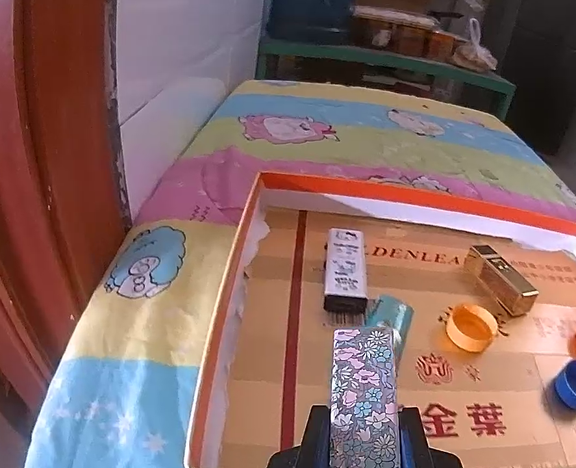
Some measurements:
The photo places the surface at (369, 6) at a depth of 114 centimetres.
As far as I can tell, the surface at (25, 291) is 24 centimetres from the camera.
From the viewpoint of this photo, the surface at (512, 447) is 16 centimetres away.
The distance from the camera to the surface at (30, 263) comes out to 22 centimetres.
